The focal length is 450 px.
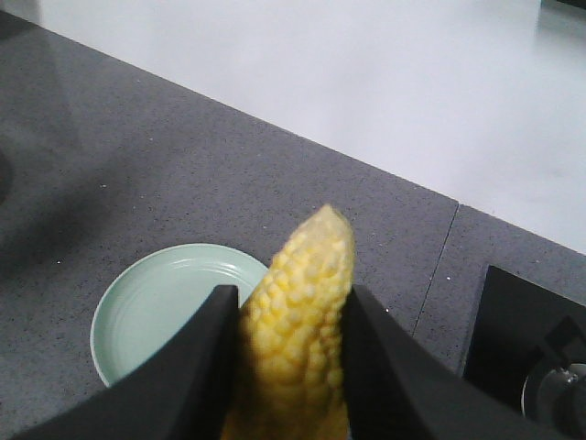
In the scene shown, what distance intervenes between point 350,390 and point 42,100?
783mm

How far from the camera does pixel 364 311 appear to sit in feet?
0.323

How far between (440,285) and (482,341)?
0.273 ft

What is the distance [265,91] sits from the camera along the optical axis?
74.0cm

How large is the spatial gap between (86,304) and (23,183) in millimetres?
218

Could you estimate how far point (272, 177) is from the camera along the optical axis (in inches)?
26.64

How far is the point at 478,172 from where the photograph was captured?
656 mm

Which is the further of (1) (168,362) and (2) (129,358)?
(2) (129,358)

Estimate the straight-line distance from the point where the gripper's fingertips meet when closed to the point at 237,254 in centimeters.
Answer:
41.5

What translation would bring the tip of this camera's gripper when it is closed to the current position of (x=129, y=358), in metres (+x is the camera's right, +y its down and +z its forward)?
(-0.159, 0.118, 0.322)

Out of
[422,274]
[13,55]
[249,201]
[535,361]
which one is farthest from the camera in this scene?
[13,55]

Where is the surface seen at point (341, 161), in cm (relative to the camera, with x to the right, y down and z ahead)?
(7.8, -7.2, 72.6)

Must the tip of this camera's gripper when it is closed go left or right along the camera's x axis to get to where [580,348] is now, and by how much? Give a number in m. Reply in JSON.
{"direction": "right", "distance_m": 0.310}

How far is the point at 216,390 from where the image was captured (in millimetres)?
70

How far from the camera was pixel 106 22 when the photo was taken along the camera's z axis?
811 millimetres

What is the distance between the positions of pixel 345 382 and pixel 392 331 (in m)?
0.021

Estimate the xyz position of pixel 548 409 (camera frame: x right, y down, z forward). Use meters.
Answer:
(0.258, 0.205, 0.461)

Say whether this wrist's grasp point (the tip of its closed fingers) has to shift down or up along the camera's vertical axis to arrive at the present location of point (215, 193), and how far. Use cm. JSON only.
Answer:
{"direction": "up", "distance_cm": 4.8}

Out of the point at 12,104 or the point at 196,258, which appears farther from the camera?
the point at 12,104

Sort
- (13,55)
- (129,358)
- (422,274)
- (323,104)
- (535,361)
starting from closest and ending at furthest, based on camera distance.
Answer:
(129,358) → (535,361) → (422,274) → (323,104) → (13,55)

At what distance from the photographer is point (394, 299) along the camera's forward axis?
21.64 inches

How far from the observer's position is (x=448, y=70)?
1.933ft

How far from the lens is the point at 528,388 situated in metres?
0.477

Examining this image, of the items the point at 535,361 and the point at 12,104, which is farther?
the point at 12,104

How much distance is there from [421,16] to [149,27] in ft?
1.503

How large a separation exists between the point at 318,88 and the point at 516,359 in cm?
45.0

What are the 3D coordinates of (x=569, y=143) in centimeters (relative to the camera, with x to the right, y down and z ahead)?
(35.0, -8.0, 57.5)
